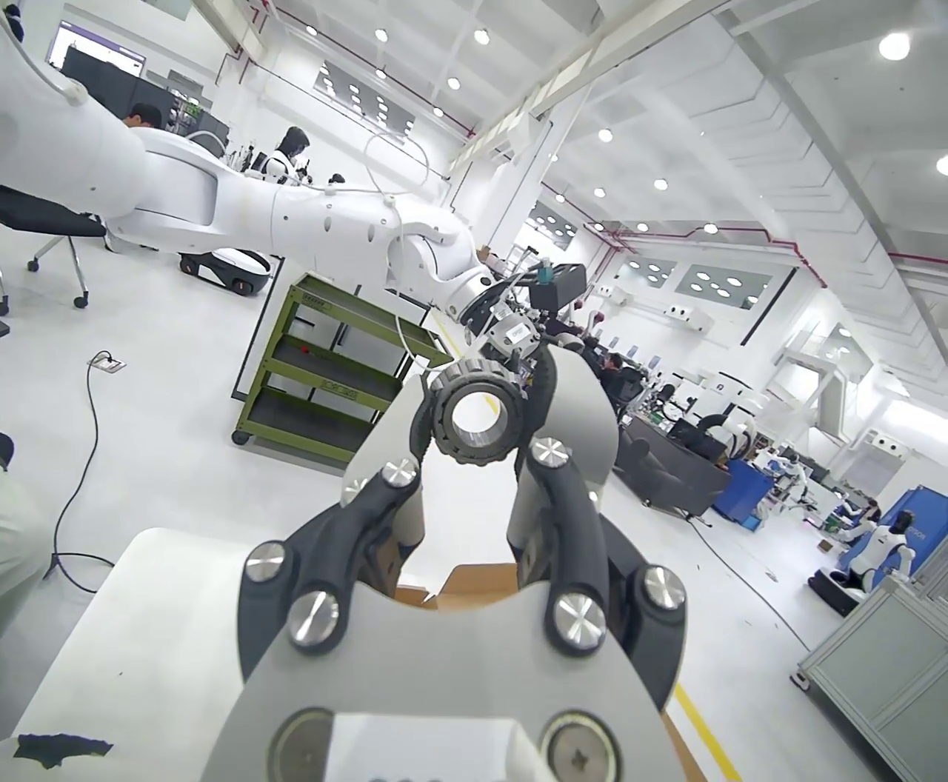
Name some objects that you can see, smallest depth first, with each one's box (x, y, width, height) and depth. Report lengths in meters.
white humanoid robot: [0, 23, 687, 759]; 0.050 m
cardboard box: [395, 564, 312, 218]; 0.544 m
green metal cart: [232, 274, 220, 190]; 1.578 m
blue box: [712, 460, 63, 64]; 3.502 m
black office chair: [604, 367, 40, 48]; 3.884 m
white humanoid robot: [771, 453, 37, 51]; 5.026 m

